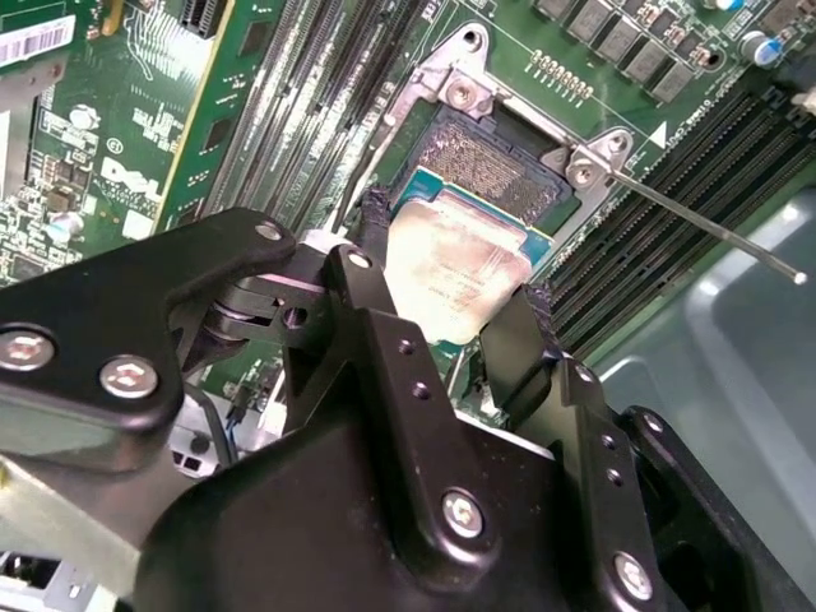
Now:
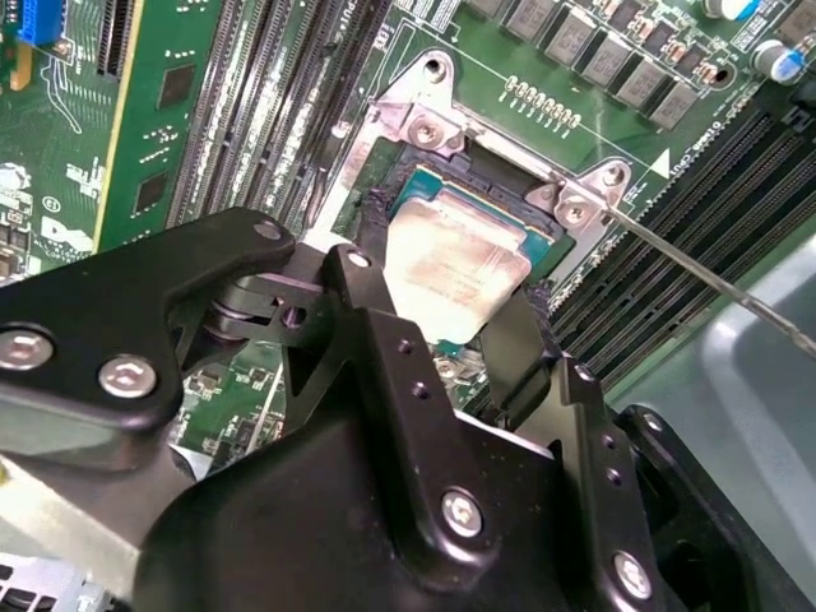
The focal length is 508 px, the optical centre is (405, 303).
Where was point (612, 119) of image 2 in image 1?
[619, 93]
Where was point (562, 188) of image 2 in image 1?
[574, 151]
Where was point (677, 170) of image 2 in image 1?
[672, 141]
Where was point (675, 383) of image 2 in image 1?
[660, 337]
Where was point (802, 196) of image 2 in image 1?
[776, 170]
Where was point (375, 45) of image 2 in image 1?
[423, 15]
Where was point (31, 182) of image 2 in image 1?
[99, 124]
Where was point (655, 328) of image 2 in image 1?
[646, 285]
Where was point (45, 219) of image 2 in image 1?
[106, 160]
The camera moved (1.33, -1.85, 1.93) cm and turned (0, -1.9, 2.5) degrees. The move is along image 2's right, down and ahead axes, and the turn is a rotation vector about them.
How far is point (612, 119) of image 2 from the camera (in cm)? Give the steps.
Match in image 1: (619, 93)
Lens distortion: small
Without the rotation = (619, 93) rotated by (0, 1.9, -2.5) degrees = (630, 80)
Disparity in y = 80 − 119 = -39 px
Pixels from centre = 80 − 303 = -223 px
Depth = (focal length × move down − pixels from centre × move ahead) ÷ disparity = (508 × (-1.85) − (-223) × 1.93) ÷ (-39) = (-939.8 − (-430.39)) ÷ (-39) = -509.41 ÷ (-39) = 13.1 cm
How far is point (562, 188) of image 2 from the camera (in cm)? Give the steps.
Match in image 1: (574, 151)
Lens distortion: small
Without the rotation = (574, 151) rotated by (0, 1.9, -2.5) degrees = (586, 142)
Disparity in y = 142 − 188 = -46 px
Pixels from centre = 142 − 303 = -161 px
Depth = (focal length × move down − pixels from centre × move ahead) ÷ disparity = (508 × (-1.85) − (-161) × 1.93) ÷ (-46) = (-939.8 − (-310.73)) ÷ (-46) = -629.07 ÷ (-46) = 13.7 cm
